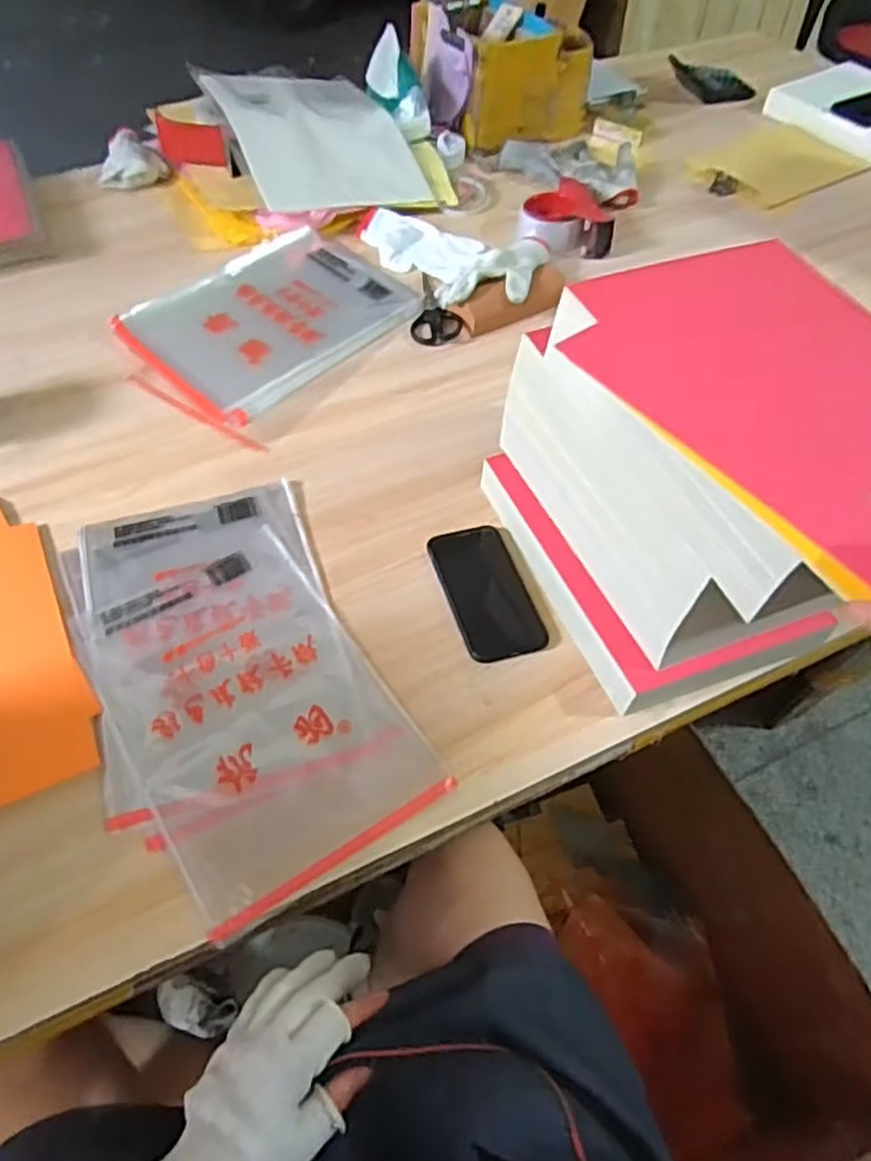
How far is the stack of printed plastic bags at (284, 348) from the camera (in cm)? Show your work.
Edges: (176, 405), (369, 261)
Actual size ≈ 30.9 cm
Size in pixels = √((369 - 176)² + (405 - 261)²) = 241 px
Focal length ≈ 720 px
Depth = focal length · actual size / size in pixels = 720 · 30.9 / 241 = 92.3 cm
